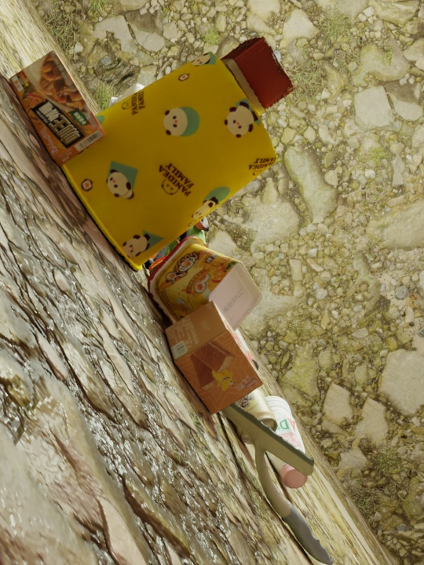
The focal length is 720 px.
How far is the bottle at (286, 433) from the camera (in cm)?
121.1
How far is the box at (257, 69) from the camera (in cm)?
102.3
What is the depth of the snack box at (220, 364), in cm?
91.2
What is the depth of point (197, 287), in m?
0.952
